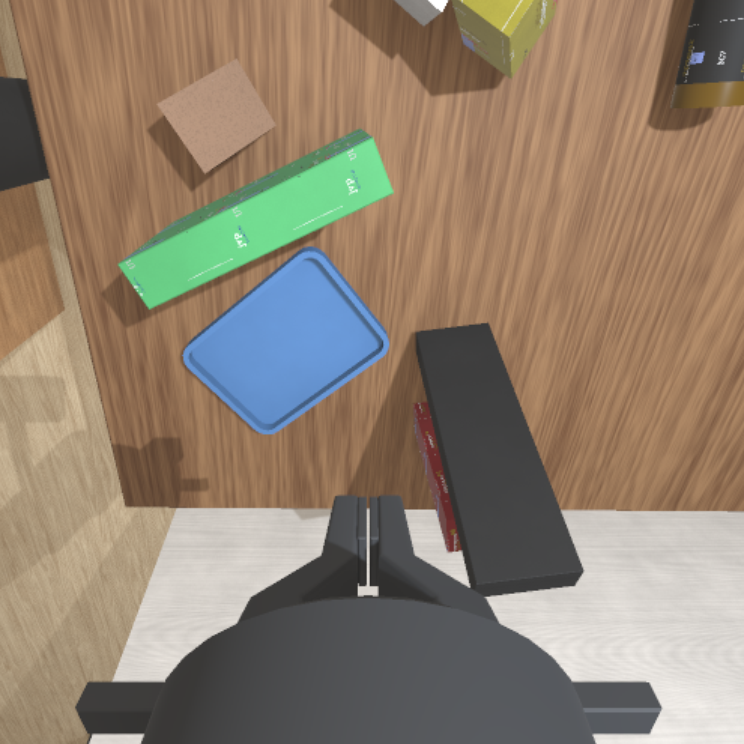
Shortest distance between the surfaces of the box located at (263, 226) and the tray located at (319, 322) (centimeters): 3
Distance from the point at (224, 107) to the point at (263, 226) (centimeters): 13
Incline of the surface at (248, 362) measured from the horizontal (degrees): 0
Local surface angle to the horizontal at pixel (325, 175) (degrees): 0
